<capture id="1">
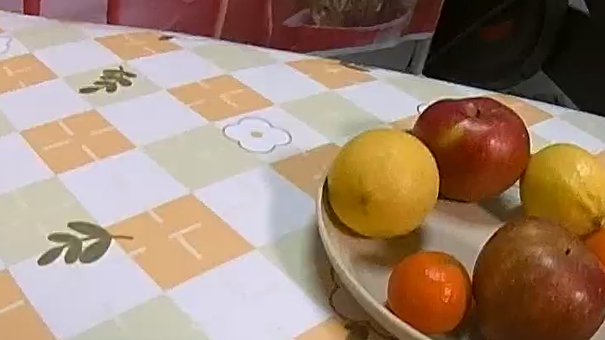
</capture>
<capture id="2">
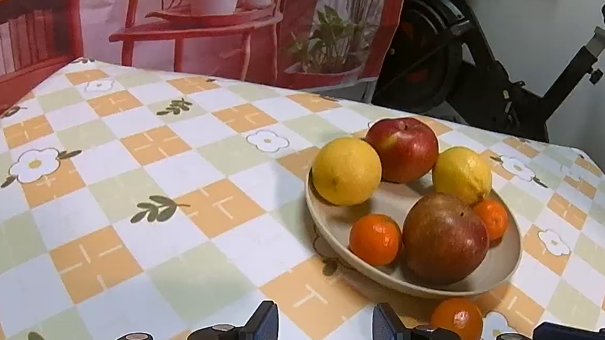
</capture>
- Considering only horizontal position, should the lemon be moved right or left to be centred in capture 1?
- Left
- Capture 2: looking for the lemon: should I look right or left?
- Right
